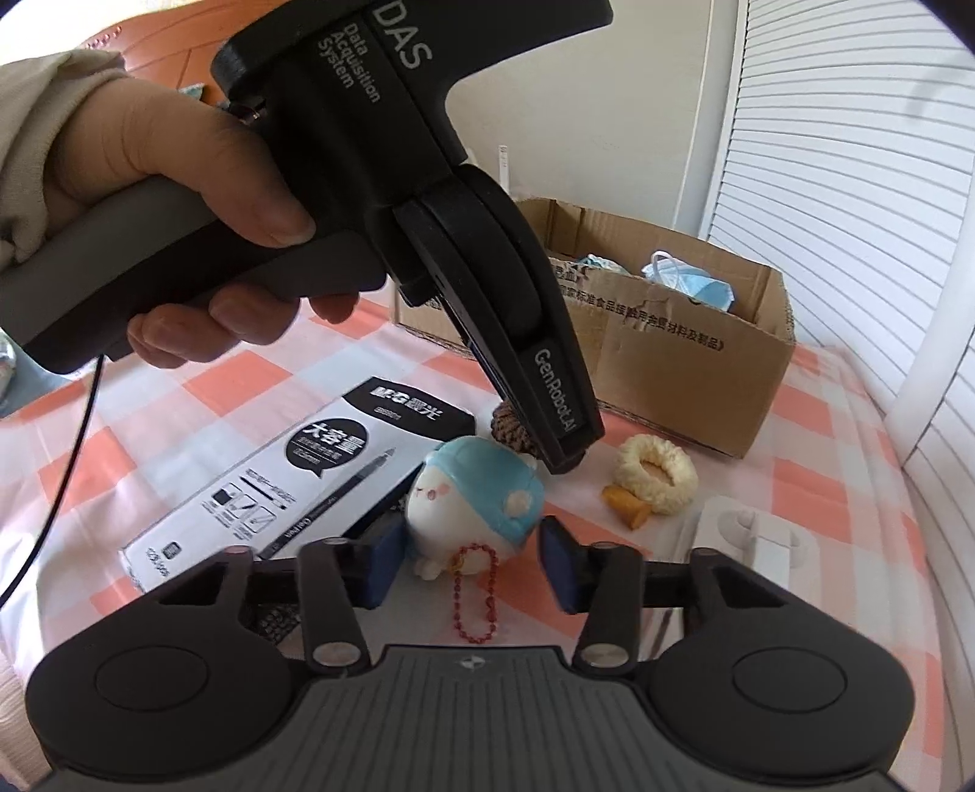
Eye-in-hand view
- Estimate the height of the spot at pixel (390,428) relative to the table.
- 0.023 m.
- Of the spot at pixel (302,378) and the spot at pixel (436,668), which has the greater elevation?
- The spot at pixel (436,668).
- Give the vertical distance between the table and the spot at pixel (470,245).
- 0.122 m.
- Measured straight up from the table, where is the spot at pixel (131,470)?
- 0.000 m.
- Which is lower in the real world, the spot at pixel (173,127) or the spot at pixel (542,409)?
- The spot at pixel (542,409).
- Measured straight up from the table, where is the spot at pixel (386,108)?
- 0.149 m.
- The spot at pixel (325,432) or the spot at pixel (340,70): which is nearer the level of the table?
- The spot at pixel (325,432).
